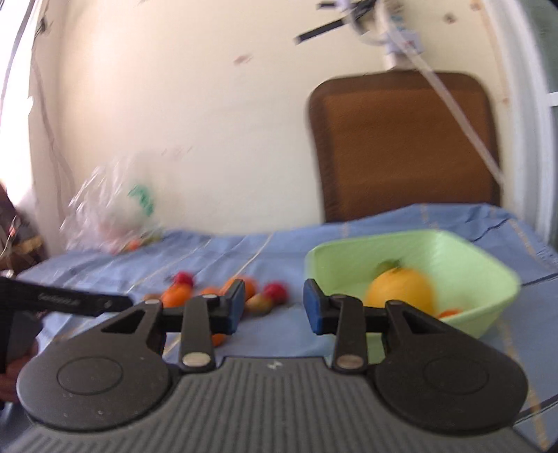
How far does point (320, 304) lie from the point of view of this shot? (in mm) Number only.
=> 100
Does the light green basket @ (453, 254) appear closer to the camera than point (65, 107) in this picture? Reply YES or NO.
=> YES
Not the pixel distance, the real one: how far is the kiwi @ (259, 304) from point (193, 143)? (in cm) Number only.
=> 42.7
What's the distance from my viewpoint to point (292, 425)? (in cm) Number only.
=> 3.7
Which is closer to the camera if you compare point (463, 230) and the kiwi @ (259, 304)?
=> kiwi @ (259, 304)
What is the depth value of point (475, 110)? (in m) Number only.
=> 0.344
